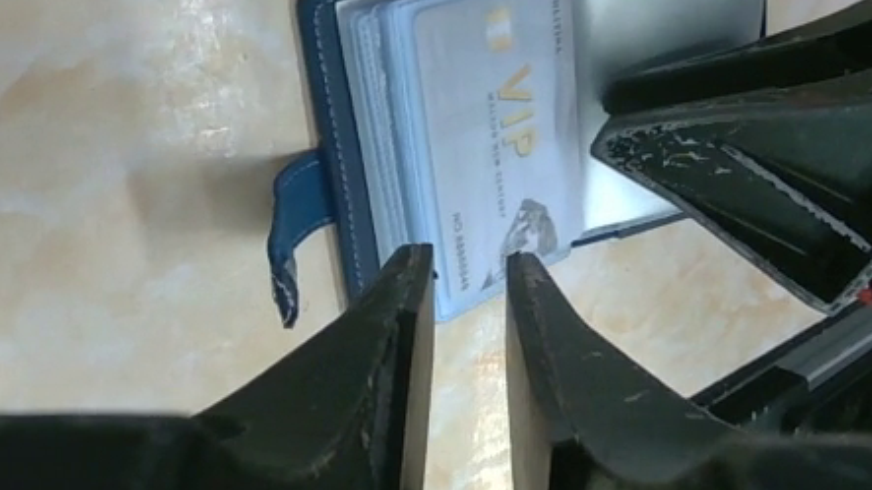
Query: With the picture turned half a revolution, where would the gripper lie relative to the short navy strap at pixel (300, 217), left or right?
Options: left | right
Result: left
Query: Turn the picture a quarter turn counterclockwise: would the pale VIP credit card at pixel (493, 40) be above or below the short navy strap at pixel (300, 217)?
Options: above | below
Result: above
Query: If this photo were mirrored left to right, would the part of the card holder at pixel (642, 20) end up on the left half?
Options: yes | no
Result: yes
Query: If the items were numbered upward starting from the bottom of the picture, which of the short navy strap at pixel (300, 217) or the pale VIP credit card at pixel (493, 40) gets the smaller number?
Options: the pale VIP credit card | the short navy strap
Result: the short navy strap
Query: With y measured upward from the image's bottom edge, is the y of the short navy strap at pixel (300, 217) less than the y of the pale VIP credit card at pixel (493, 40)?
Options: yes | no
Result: yes
